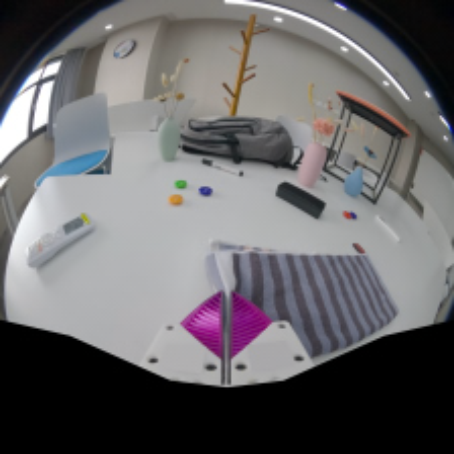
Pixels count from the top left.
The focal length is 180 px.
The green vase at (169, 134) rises 13.3 centimeters from the table.
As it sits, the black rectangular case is 3.4 centimeters tall.
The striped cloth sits 20.5 centimeters from the camera.
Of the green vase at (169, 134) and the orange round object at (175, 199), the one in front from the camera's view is the orange round object.
